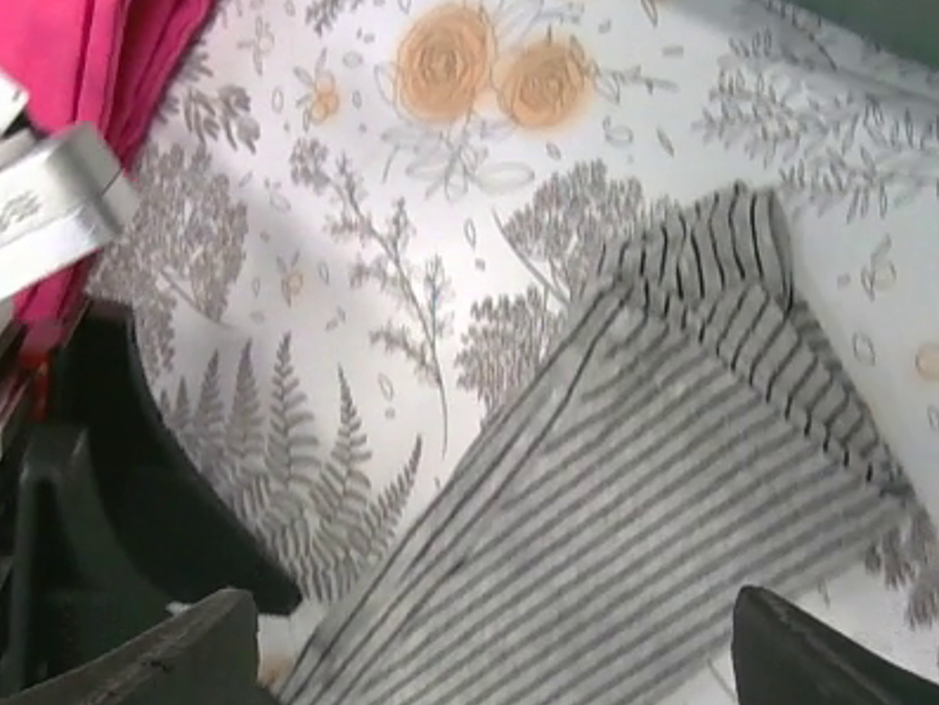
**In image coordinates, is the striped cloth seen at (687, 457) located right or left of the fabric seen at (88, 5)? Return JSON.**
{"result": "right"}

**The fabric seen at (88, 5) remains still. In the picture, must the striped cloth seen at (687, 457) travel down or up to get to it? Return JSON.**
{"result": "up"}

